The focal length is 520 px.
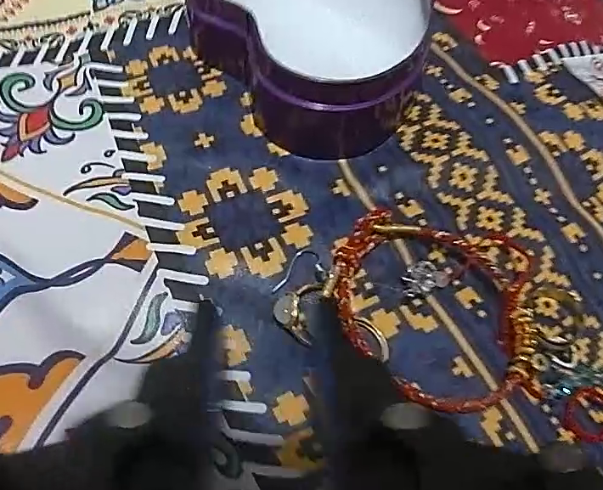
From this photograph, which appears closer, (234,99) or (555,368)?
(555,368)

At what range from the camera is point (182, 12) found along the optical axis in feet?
0.692

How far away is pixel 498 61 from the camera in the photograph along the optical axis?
8.30 inches

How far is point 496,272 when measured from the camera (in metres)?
0.161

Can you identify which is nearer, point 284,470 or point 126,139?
point 284,470

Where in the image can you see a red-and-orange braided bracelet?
(439, 308)

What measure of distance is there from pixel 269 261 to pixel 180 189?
3.8 cm

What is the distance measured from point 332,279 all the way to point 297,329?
1.9 cm

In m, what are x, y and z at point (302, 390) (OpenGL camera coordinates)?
(0.001, -0.039, -0.136)

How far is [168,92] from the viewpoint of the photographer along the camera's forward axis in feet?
0.610

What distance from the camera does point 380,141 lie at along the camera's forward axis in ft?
0.590

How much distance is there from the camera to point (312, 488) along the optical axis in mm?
120

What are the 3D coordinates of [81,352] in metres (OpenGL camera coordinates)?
(-0.055, -0.028, -0.121)

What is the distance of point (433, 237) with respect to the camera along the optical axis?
165 millimetres

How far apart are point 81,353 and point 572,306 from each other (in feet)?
0.487

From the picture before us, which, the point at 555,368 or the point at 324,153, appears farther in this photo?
the point at 324,153

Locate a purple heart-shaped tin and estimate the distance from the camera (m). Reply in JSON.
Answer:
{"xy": [312, 47], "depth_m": 0.172}

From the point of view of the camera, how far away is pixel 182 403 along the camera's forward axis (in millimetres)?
85

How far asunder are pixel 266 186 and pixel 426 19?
0.083 meters

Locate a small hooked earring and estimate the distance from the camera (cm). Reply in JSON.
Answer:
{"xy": [298, 300], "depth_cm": 14.9}
